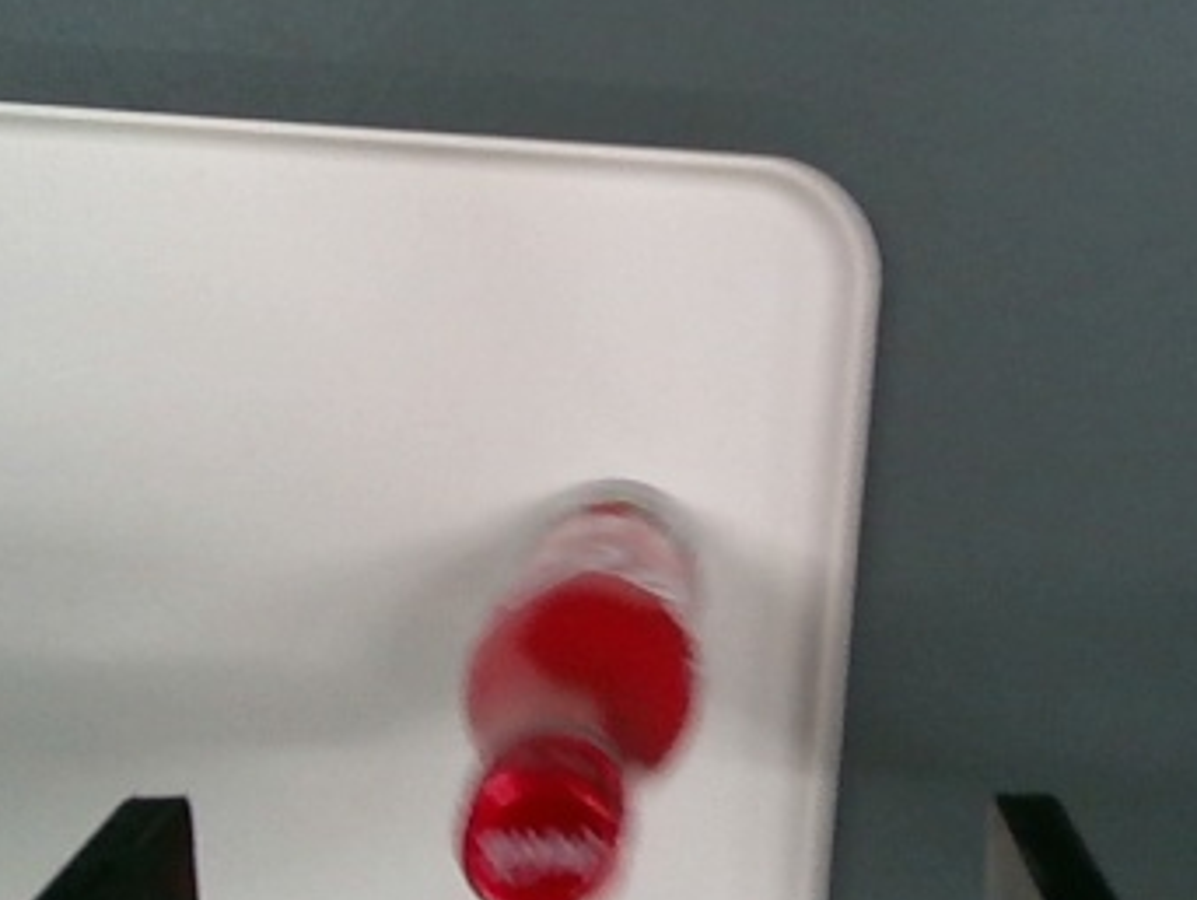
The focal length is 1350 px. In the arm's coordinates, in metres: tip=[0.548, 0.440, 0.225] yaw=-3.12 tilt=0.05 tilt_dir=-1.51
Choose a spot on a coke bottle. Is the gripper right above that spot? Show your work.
Coke bottle: pixel (579, 688)
Going straight down, the gripper lands at: (637, 471)
Offset right in the picture ~ -0.007 m
Offset up in the picture ~ -0.017 m
Picture right, in the arm's axes = (cos(yaw), sin(yaw)) = (cos(-3.12), sin(-3.12)) = (-1.000, -0.022)
Picture up, in the arm's axes = (-sin(yaw), cos(yaw)) = (0.022, -1.000)
Move = offset right * picture right + offset up * picture up = -0.007 * (-1.000, -0.022) + (-0.017) * (0.022, -1.000) = (0.007, 0.017) m
Goal = tip + move = (0.548, 0.440) + (0.007, 0.017) = (0.555, 0.457) m
Length of the move = sqrt(0.007**2 + 0.017**2) = 0.018 m
Lined up (within 0.02 m)? 0.018 < 0.02, so yes
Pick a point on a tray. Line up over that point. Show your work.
Tray: pixel (50, 464)
Going straight down, the gripper lands at: (637, 471)
Offset right in the picture ~ -0.174 m
Offset up in the picture ~ 0.005 m
Picture right, in the arm's axes = (cos(yaw), sin(yaw)) = (cos(-3.12), sin(-3.12)) = (-1.000, -0.022)
Picture up, in the arm's axes = (-sin(yaw), cos(yaw)) = (0.022, -1.000)
Move = offset right * picture right + offset up * picture up = -0.174 * (-1.000, -0.022) + 0.005 * (0.022, -1.000) = (0.174, -0.001) m
Goal = tip + move = (0.548, 0.440) + (0.174, -0.001) = (0.722, 0.439) m
Length of the move = sqrt(0.174**2 + (-0.001)**2) = 0.174 m
Lined up before moving (within 0.02 m)? 0.174 >= 0.02, so no
